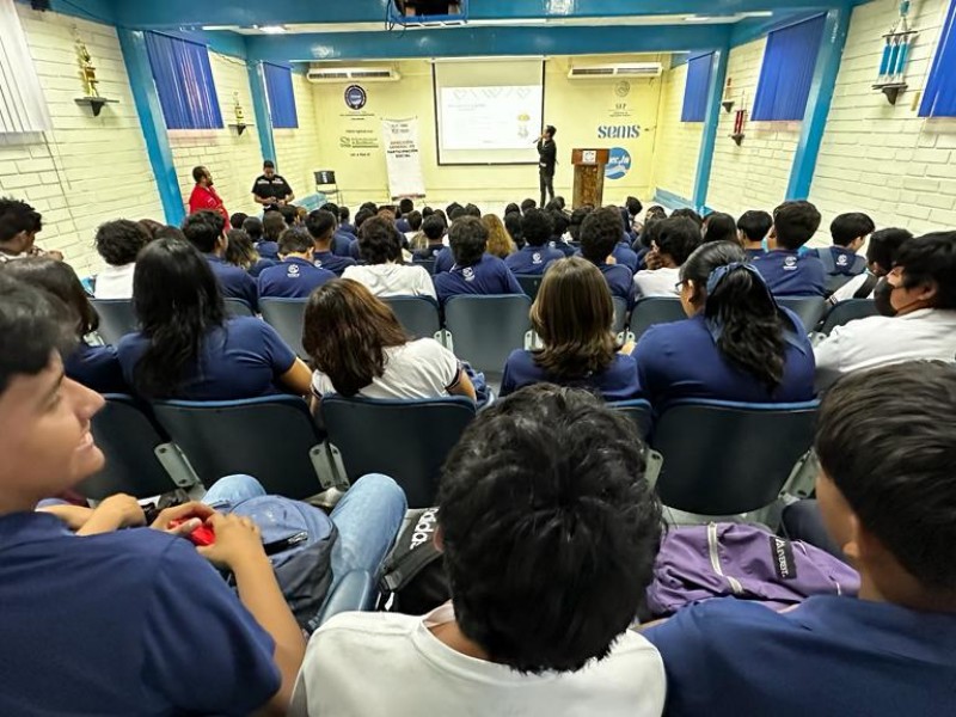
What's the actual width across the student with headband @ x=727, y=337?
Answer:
about 38.1 centimeters
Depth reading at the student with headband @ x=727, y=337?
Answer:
about 127.4 centimeters
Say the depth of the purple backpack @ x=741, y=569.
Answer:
about 92.4 centimeters
